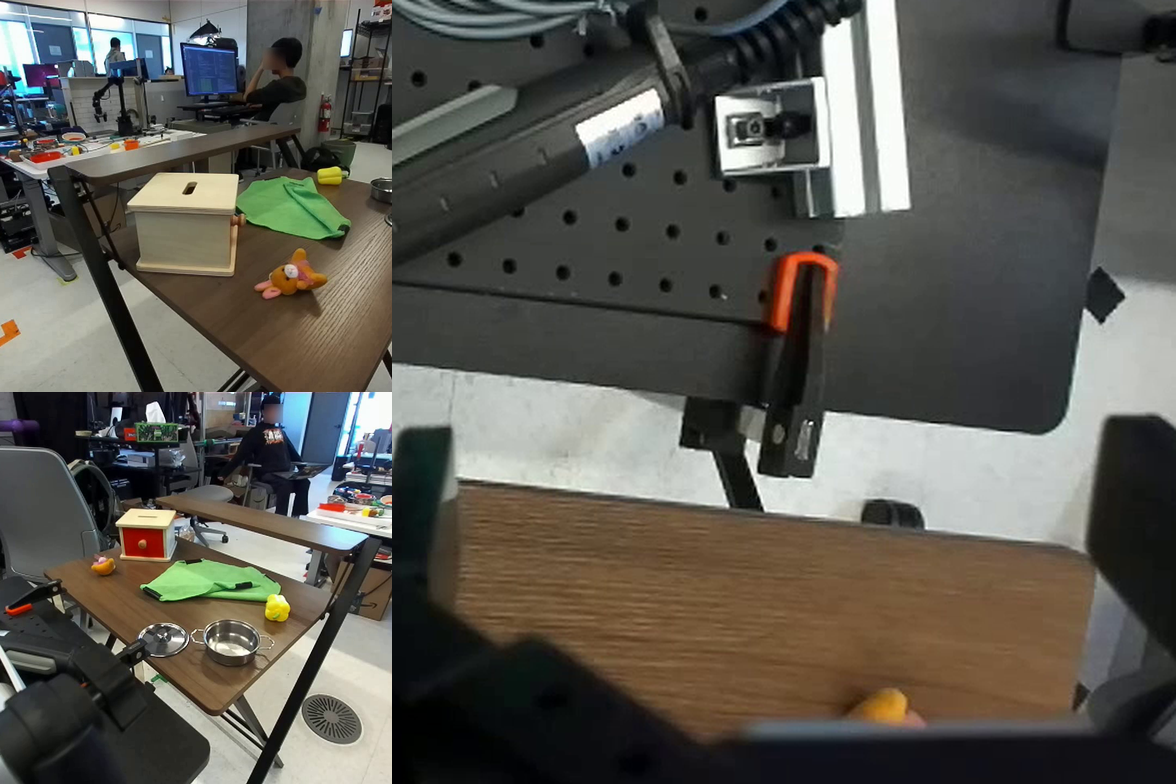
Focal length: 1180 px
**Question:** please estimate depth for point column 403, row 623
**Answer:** 108 millimetres

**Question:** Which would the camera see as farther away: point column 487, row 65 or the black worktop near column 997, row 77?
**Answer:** the black worktop near column 997, row 77

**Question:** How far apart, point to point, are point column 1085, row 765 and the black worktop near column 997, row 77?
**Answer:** 588 millimetres

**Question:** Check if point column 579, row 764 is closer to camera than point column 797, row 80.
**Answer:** yes

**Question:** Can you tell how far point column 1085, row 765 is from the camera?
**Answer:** 102 millimetres

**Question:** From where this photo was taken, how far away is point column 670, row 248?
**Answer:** 571 millimetres

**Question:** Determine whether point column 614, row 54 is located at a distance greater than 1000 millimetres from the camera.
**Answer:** no

